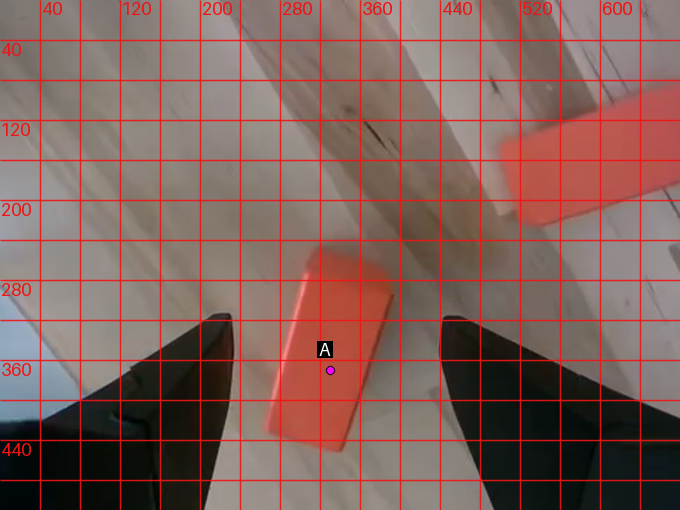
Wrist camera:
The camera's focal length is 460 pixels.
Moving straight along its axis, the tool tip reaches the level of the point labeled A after 2.8cm.
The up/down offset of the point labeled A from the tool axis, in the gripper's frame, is 2.7cm down.
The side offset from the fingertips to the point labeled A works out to 0.3cm left.
